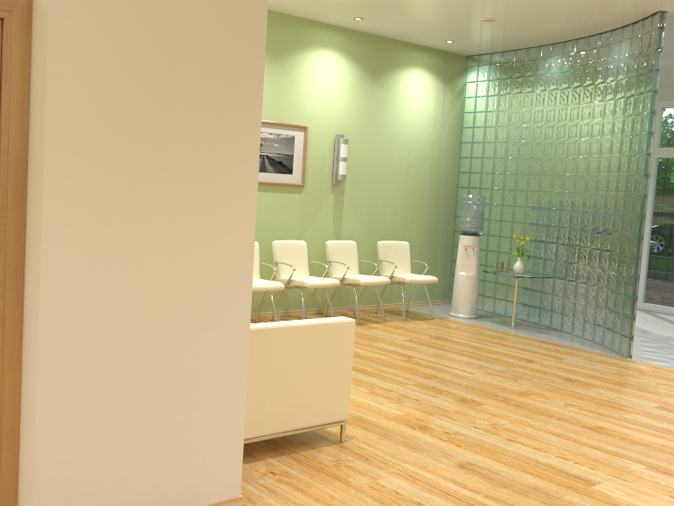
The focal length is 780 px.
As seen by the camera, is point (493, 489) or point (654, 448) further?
point (654, 448)

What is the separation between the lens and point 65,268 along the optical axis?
2929mm

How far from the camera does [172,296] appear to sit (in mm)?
3250

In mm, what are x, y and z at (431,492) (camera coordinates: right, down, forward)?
(476, 1210, 3939)

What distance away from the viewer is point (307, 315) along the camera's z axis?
9019mm

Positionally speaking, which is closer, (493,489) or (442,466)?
(493,489)

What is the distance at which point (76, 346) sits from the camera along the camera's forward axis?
2993mm

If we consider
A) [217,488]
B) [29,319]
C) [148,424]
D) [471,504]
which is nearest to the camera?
[29,319]

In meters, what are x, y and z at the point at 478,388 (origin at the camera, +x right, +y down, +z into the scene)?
(1.11, 1.06, 6.13)

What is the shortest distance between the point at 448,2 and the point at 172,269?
5286 mm

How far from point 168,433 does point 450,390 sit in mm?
3161

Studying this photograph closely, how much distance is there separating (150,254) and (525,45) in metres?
7.43

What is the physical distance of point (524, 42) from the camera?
30.5 ft

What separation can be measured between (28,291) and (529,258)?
7592 mm

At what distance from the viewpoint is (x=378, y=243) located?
9.48 metres

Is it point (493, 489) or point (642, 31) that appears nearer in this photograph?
point (493, 489)

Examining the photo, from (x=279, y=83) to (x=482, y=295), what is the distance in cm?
393

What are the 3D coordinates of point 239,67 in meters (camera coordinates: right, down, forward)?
(-0.42, -0.80, 3.34)

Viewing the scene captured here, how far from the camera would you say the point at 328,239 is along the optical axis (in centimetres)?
919

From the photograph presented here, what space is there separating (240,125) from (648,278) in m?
9.42

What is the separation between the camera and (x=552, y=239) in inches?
365

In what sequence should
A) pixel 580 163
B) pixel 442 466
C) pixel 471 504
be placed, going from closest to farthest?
pixel 471 504 → pixel 442 466 → pixel 580 163

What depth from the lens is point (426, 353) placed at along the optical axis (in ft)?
24.0
